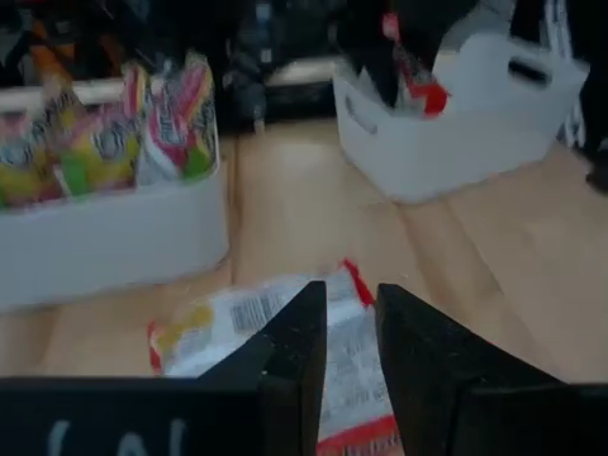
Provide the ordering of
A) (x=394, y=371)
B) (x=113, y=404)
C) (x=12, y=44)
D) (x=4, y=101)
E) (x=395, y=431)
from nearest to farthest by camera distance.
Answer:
(x=113, y=404), (x=394, y=371), (x=395, y=431), (x=4, y=101), (x=12, y=44)

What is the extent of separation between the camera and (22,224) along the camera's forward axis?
0.789ft

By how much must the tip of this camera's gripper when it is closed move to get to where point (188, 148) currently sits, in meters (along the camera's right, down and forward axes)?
(-0.083, -0.067, 0.138)

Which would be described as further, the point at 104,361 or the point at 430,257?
the point at 430,257

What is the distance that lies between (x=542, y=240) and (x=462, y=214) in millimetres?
62

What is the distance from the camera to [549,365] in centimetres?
22.8

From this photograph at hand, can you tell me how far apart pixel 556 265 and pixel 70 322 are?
33.9 cm

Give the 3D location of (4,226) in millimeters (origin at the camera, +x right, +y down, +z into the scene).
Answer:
(-170, -1, 238)

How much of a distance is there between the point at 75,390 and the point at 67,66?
2934mm

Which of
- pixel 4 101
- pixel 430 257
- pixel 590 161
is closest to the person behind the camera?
pixel 430 257

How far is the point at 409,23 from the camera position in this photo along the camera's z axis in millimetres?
282

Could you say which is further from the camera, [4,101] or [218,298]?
[4,101]

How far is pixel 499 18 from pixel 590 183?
0.715 feet

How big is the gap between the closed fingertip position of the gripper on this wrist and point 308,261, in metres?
0.197

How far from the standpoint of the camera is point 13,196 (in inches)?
9.65

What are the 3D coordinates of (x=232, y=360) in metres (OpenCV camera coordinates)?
(-0.011, 0.021, 0.065)

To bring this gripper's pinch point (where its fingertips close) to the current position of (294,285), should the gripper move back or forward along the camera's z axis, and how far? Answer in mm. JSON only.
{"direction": "forward", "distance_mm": 138}

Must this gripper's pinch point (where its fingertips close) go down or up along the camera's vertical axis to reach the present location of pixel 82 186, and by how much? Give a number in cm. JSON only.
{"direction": "up", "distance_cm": 4.5}

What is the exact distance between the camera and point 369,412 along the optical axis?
19.0 cm

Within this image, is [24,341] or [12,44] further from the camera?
[12,44]

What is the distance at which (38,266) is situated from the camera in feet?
0.864

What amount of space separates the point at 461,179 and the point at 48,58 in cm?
279.1

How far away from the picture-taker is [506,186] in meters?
0.358

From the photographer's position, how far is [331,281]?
25.0 centimetres

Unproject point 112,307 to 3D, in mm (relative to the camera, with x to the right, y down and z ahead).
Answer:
(-131, 54, 284)

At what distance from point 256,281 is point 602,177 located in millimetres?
312

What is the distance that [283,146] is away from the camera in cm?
44.0
